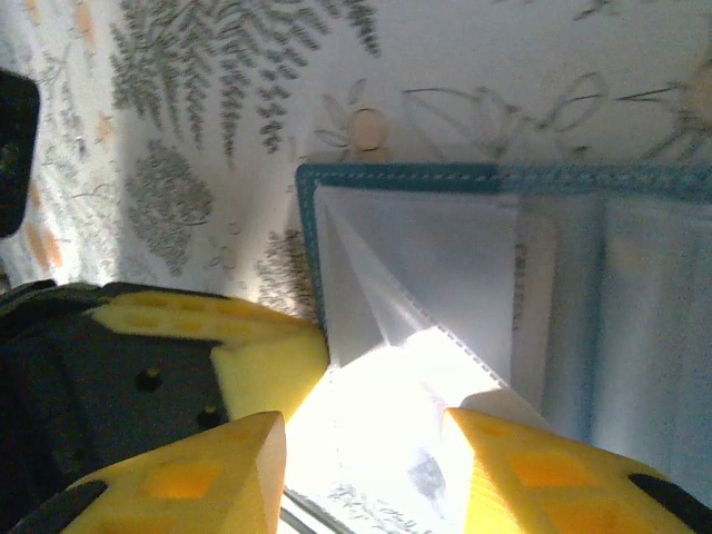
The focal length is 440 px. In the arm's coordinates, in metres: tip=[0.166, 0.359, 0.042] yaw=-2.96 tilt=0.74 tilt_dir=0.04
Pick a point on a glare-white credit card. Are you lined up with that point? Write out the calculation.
Glare-white credit card: pixel (367, 412)
Where the gripper would land if lowered vertically: (431, 378)
Gap right in the picture ≈ -0.024 m
Gap up in the picture ≈ -0.023 m
Picture right, in the arm's axes = (cos(yaw), sin(yaw)) = (cos(-2.96), sin(-2.96)) = (-0.984, -0.181)
Picture up, in the arm's axes = (-sin(yaw), cos(yaw)) = (0.181, -0.984)
Move = gap right × picture right + gap up × picture up = -0.024 × (-0.984, -0.181) + (-0.023) × (0.181, -0.984) = (0.019, 0.027) m
Goal = tip + move = (0.166, 0.359) + (0.019, 0.027) = (0.185, 0.386) m
Distance to move = √(0.019² + 0.027²) = 0.033 m
Lined up (within 0.02 m)? 0.033 ≥ 0.02, so no
